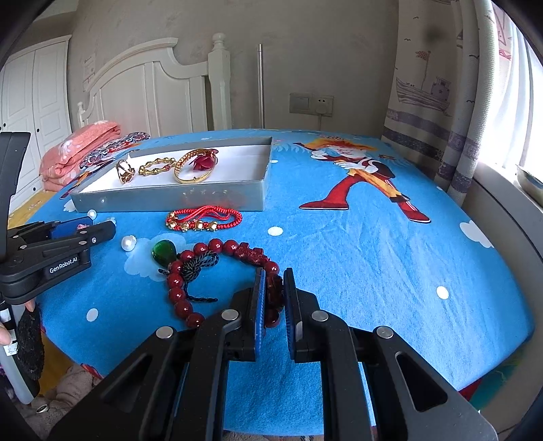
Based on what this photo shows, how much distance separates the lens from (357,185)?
9.78 inches

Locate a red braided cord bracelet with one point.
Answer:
(204, 219)

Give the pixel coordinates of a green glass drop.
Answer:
(164,252)

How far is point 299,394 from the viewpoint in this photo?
75mm

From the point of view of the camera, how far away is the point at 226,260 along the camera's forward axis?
0.15 m

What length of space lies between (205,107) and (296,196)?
83.9 cm

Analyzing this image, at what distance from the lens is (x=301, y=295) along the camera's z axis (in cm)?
9.4

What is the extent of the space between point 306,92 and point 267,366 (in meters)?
0.87

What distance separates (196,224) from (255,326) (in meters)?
0.13

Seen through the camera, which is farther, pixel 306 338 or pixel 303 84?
pixel 303 84

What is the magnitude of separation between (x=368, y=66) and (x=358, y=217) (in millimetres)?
758

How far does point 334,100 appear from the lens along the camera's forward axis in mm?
693

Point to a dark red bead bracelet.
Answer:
[217, 268]

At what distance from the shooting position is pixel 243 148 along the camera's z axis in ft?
1.06

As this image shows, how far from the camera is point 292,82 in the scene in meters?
0.70

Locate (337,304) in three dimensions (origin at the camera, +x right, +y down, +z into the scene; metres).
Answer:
(0.039, 0.049, 0.117)

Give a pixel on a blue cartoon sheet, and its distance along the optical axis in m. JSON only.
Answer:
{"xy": [373, 271], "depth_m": 0.136}

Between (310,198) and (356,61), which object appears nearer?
(310,198)

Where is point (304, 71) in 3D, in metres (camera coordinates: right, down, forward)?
(0.122, -0.602, 0.656)

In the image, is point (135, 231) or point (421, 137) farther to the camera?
point (421, 137)

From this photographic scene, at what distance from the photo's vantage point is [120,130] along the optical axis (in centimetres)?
99.2
